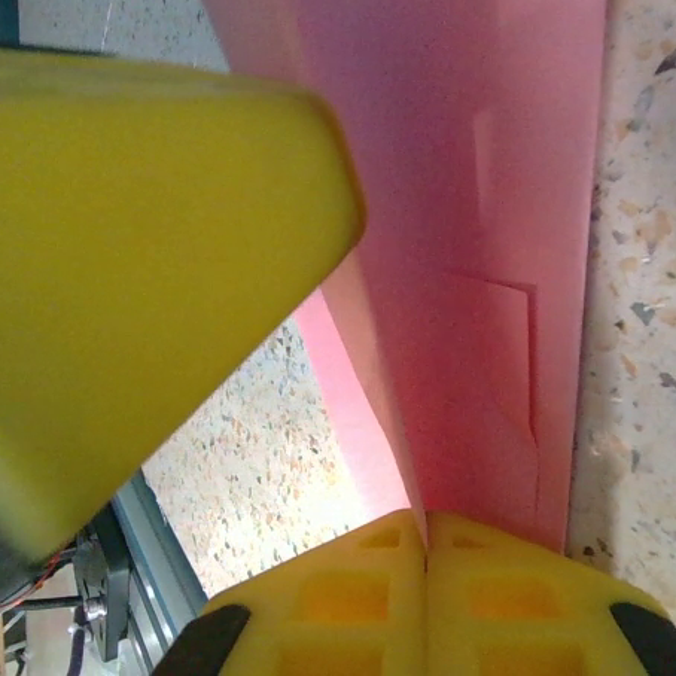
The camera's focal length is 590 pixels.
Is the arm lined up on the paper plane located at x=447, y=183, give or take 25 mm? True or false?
false
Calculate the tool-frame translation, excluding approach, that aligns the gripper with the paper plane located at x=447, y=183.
right: 3 mm; up: 53 mm
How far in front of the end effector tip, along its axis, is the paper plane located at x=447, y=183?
about 19 mm
